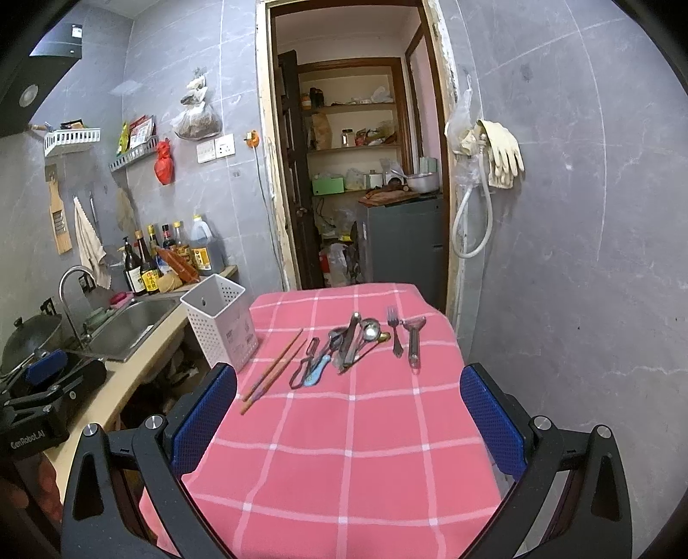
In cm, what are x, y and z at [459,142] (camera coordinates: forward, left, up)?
(80.3, -41.9, 54.7)

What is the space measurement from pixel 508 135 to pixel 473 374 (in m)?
0.87

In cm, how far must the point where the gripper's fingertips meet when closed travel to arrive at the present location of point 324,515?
22.0

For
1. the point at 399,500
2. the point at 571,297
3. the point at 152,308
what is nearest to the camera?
the point at 399,500

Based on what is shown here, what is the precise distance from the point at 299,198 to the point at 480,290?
127.4cm

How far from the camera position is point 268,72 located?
733 mm

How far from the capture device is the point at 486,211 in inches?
35.73

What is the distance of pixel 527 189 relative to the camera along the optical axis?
2.071 ft

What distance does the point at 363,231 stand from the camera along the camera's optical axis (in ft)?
4.86

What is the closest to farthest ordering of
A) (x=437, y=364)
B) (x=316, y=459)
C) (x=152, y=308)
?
(x=316, y=459) → (x=437, y=364) → (x=152, y=308)

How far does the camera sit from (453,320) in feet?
3.90

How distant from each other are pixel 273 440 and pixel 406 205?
4.143 feet

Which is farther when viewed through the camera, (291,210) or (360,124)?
(360,124)

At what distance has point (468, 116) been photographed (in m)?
0.75

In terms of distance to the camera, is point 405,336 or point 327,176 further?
point 327,176

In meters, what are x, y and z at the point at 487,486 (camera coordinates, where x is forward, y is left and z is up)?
(0.216, -0.169, -0.235)

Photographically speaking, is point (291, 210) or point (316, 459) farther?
point (291, 210)

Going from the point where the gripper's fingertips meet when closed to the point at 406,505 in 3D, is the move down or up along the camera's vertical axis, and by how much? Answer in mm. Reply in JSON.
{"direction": "down", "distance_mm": 206}

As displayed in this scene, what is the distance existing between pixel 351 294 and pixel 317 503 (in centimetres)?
51.5

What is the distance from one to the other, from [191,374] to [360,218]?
1.27 meters

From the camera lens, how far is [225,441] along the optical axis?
31.4 cm

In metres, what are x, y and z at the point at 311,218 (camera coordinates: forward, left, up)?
(1.847, 0.241, 0.514)

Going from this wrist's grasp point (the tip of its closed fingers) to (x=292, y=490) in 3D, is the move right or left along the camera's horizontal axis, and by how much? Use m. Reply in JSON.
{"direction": "left", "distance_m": 0.063}

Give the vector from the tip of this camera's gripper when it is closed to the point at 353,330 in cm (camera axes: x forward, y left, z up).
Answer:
(43.5, -1.5, -5.1)

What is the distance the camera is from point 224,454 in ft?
0.95

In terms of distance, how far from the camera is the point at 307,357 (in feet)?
1.65

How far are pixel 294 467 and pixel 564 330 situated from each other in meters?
0.71
